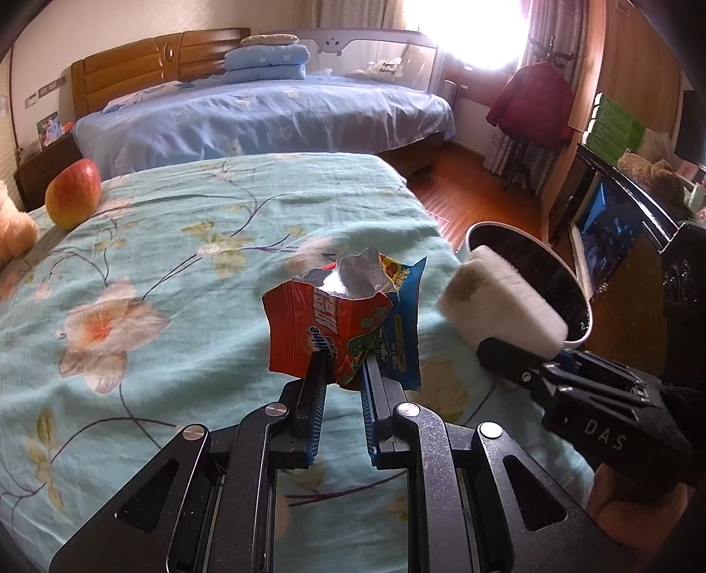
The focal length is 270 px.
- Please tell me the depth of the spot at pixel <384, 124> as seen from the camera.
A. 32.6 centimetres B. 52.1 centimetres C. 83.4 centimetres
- C
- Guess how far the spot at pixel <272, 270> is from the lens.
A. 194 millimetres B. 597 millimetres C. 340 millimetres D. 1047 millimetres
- A
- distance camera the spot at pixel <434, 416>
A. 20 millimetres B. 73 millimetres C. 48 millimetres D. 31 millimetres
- B
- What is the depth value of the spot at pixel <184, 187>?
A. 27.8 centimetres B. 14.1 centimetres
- A
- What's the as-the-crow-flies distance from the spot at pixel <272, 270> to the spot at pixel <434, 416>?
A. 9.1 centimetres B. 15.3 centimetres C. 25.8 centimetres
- B
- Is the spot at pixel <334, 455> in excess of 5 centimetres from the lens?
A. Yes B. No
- A
